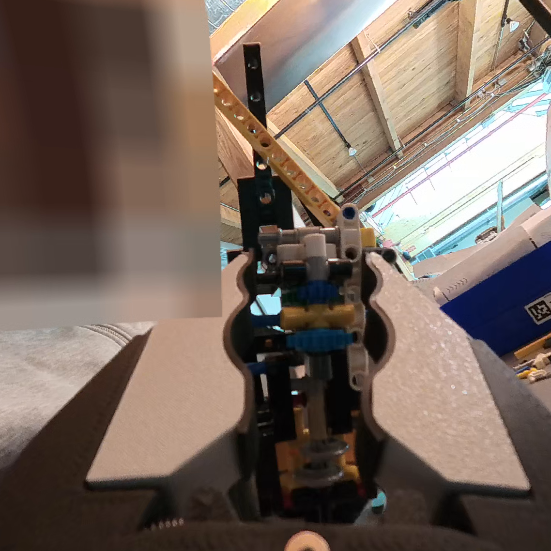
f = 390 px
camera range to the lego model at [318, 316] - 5.5 in
camera range to the surface at [169, 482] - 2.5 in
camera range to the blue bin at [549, 286] - 19.1 in
camera range to the surface at [447, 353] - 3.3 in
camera range to the surface at [511, 420] - 2.7 in
